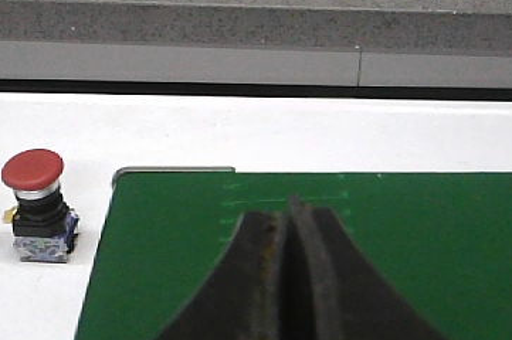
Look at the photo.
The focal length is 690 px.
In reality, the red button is four centimetres wide.
